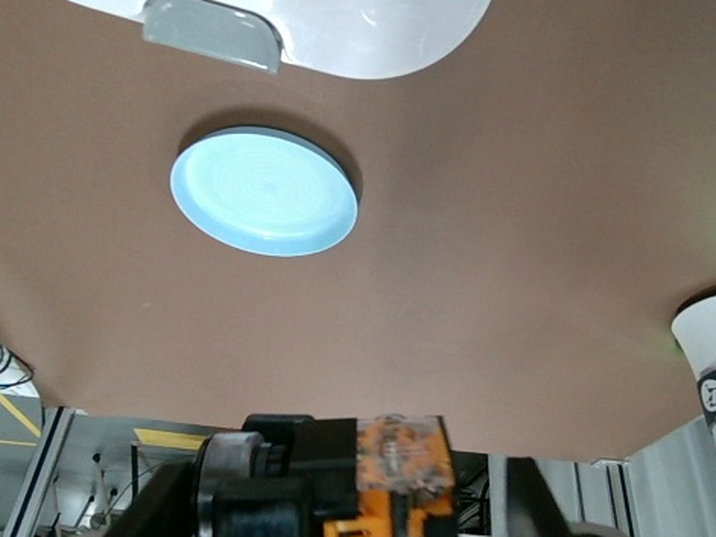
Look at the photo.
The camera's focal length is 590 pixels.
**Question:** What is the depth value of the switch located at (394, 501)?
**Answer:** ~135 mm

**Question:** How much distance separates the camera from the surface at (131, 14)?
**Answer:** ~286 mm

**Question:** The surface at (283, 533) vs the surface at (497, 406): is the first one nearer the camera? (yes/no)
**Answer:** yes

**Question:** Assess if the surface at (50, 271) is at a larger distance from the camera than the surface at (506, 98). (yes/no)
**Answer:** yes

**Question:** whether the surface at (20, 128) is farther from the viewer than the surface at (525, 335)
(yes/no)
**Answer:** no

